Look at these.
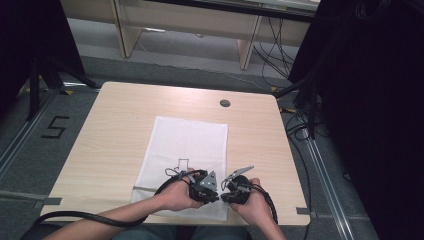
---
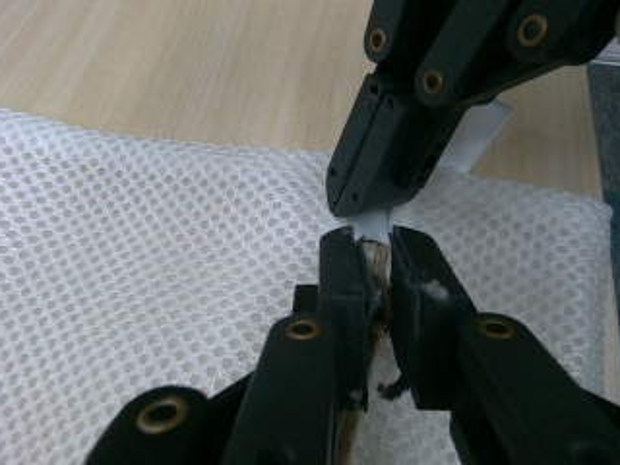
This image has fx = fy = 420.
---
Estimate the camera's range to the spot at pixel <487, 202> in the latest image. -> The camera's distance to the spot at pixel <487, 202> in the latest image comes out to 12.0 cm.
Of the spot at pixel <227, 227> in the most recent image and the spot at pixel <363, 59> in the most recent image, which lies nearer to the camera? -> Out of the spot at pixel <227, 227> in the most recent image and the spot at pixel <363, 59> in the most recent image, closest to the camera is the spot at pixel <227, 227> in the most recent image.
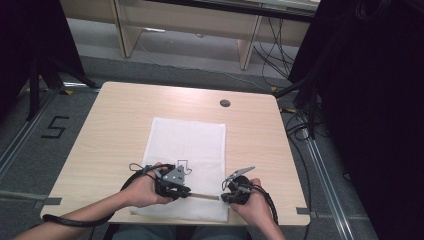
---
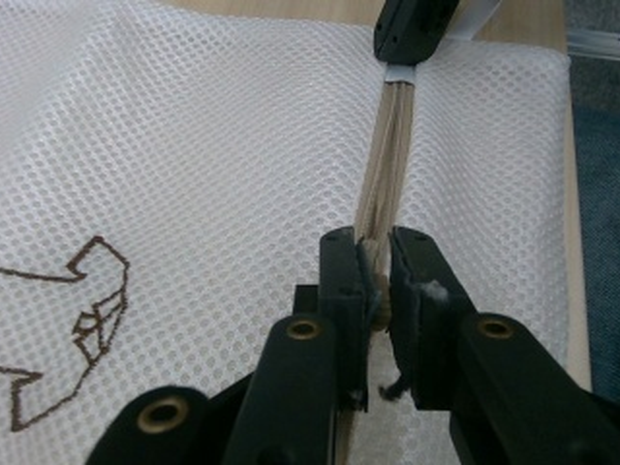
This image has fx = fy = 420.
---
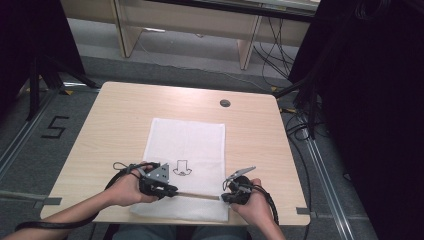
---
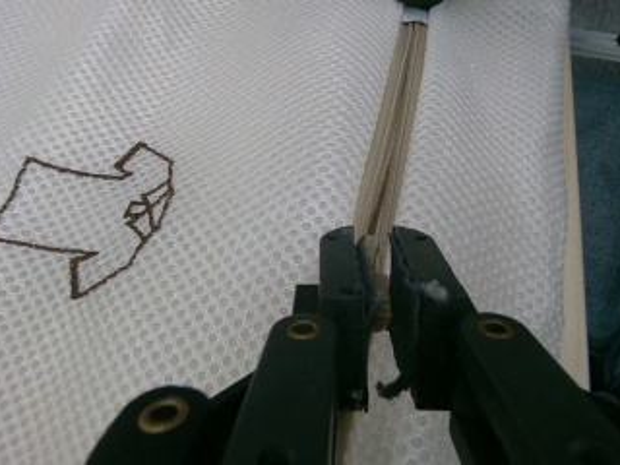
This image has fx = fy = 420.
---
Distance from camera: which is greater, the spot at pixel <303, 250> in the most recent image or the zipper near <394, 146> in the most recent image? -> As for the spot at pixel <303, 250> in the most recent image and the zipper near <394, 146> in the most recent image, the farther away is the zipper near <394, 146> in the most recent image.
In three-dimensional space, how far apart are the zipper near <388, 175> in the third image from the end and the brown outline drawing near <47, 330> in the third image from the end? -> Taking depth into account, the zipper near <388, 175> in the third image from the end and the brown outline drawing near <47, 330> in the third image from the end are 12.7 cm apart.
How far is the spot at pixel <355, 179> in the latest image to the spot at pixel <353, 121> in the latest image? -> Taking depth into account, the spot at pixel <355, 179> in the latest image and the spot at pixel <353, 121> in the latest image are 2.9 cm apart.
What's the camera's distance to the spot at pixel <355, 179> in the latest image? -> The spot at pixel <355, 179> in the latest image is at a depth of 15.1 cm.
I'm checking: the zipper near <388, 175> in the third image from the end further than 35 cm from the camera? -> Nope.
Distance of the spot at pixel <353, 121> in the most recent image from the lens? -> The distance from the camera to the spot at pixel <353, 121> in the most recent image is 16.6 cm.
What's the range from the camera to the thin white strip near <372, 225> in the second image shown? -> The z-distance from the camera to the thin white strip near <372, 225> in the second image shown is 11.0 cm.
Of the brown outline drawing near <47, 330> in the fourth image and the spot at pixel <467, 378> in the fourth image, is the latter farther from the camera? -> Nope.
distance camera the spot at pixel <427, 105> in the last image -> The z-distance from the camera to the spot at pixel <427, 105> in the last image is 16.4 cm.
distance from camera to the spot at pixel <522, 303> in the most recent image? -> The depth at the spot at pixel <522, 303> in the most recent image is 13.2 cm.
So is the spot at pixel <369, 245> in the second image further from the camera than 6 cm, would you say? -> Yep.
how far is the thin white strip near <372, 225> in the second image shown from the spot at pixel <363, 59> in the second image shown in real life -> Taking depth into account, the spot at pixel <363, 59> in the second image shown and the thin white strip near <372, 225> in the second image shown are 9.1 cm apart.
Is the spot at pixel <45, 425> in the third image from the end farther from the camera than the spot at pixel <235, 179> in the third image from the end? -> Nope.
